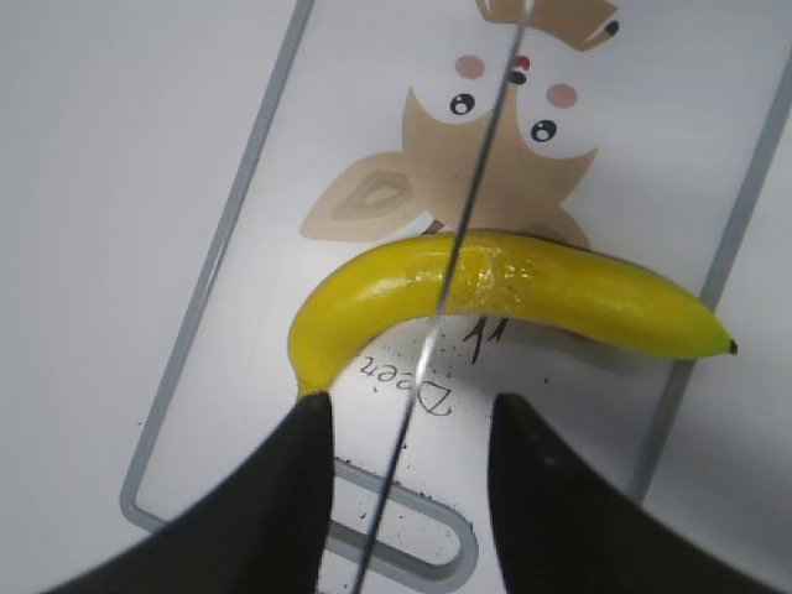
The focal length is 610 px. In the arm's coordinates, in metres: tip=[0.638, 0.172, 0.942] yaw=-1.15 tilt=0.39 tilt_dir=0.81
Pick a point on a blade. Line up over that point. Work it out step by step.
Blade: pixel (430, 340)
Going straight down, the gripper lands at: (459, 341)
Offset right in the picture ≈ -0.014 m
Offset up in the picture ≈ 0.000 m
Picture right, in the arm's axes = (cos(yaw), sin(yaw)) = (cos(-1.15), sin(-1.15)) = (0.408, -0.913)
Picture up, in the arm's axes = (-sin(yaw), cos(yaw)) = (0.913, 0.408)
Move = offset right × picture right + offset up × picture up = -0.014 × (0.408, -0.913) + 0.000 × (0.913, 0.408) = (-0.006, 0.013) m
Target = tip + move = (0.638, 0.172) + (-0.006, 0.013) = (0.632, 0.185) m
Distance to move = √((-0.006)² + 0.013²) = 0.014 m
Lined up before the move (within 0.02 m)? 0.014 < 0.02, so yes
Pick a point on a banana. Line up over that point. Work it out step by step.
Banana: pixel (614, 302)
Going straight down, the gripper lands at: (459, 341)
Offset right in the picture ≈ 0.064 m
Offset up in the picture ≈ 0.022 m
Picture right, in the arm's axes = (cos(yaw), sin(yaw)) = (cos(-1.15), sin(-1.15)) = (0.408, -0.913)
Picture up, in the arm's axes = (-sin(yaw), cos(yaw)) = (0.913, 0.408)
Move = offset right × picture right + offset up × picture up = 0.064 × (0.408, -0.913) + 0.022 × (0.913, 0.408) = (0.046, -0.049) m
Target = tip + move = (0.638, 0.172) + (0.046, -0.049) = (0.684, 0.123) m
Distance to move = √(0.046² + (-0.049)²) = 0.067 m
Lined up before the move (within 0.02 m)? 0.067 ≥ 0.02, so no
